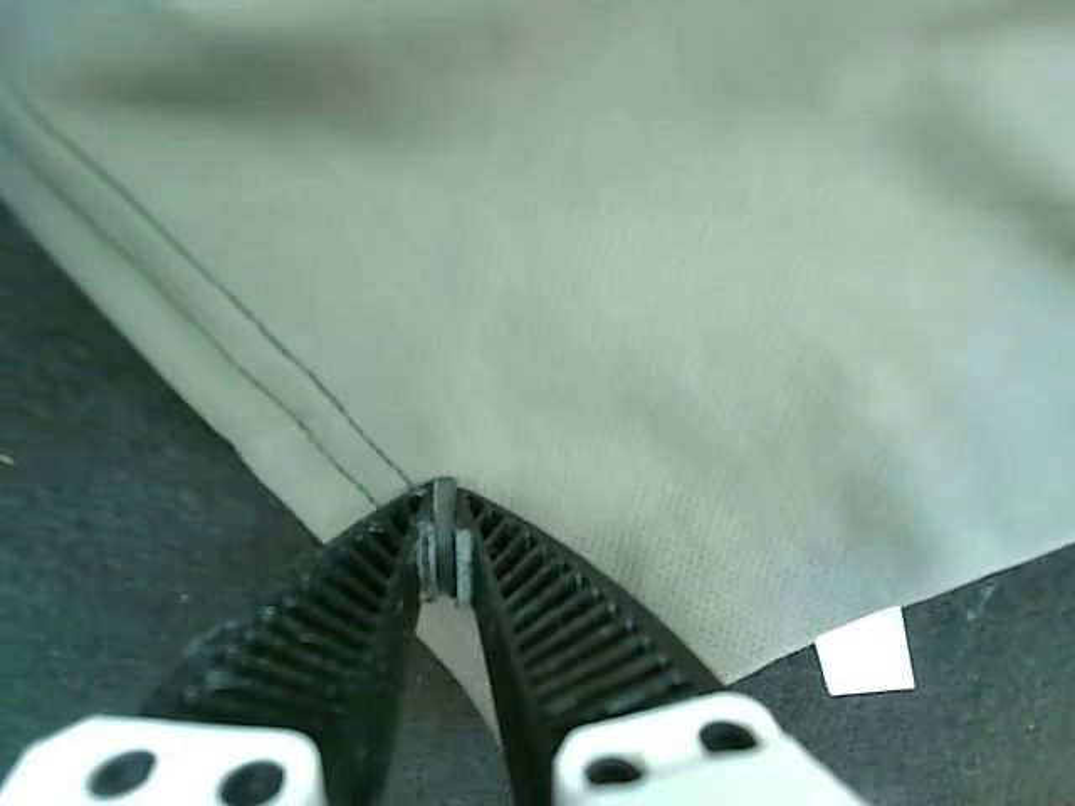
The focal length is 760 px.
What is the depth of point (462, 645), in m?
0.153
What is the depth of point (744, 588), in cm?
14.5
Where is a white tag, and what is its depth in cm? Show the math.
Position in the image: (865, 652)
Edge pixels: (819, 663), (907, 647)
Apparent size = sqrt((907 - 819)**2 + (663 - 647)**2) = 89 px
Actual size ~ 1.9 cm
Distance = focal length * actual size / apparent size = 760 * 1.9 / 89 = 16.2 cm
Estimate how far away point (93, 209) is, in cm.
13.6
